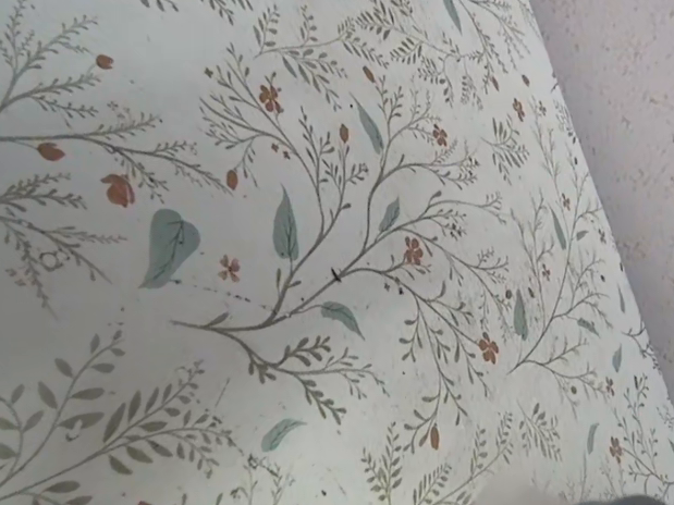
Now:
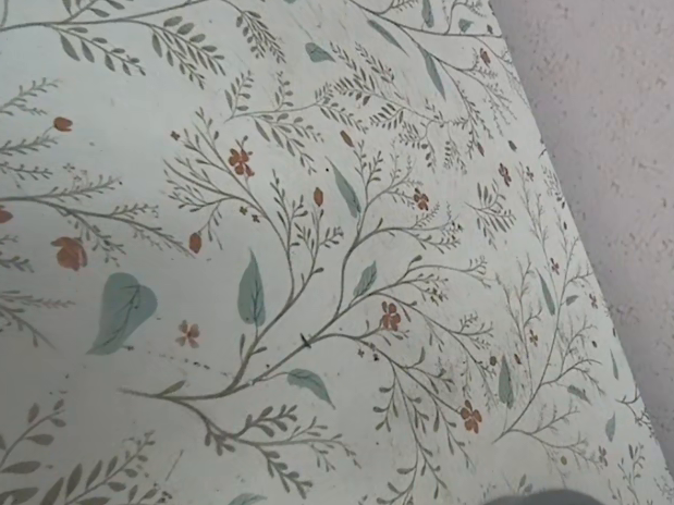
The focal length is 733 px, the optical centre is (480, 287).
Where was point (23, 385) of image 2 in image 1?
[85, 317]
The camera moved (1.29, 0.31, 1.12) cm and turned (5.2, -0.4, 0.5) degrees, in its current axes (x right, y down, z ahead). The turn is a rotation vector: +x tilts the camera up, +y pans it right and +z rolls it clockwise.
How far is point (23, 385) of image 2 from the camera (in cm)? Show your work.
Same point in image 1: (85, 317)
Lens distortion: small
Without the rotation = (85, 317) rotated by (-5.2, 0.4, -0.5) degrees = (89, 387)
Parallax in x = 89 - 23 = 66 px
Pixels from centre = 89 - 480 = -391 px
Depth = (focal length · move right - pixels from centre · move ahead) / parallax = (733 · 1.29 - (-391) · 1.12) / 66 = (945.57 - (-437.92)) / 66 = 1383.49 / 66 = 21.0 cm
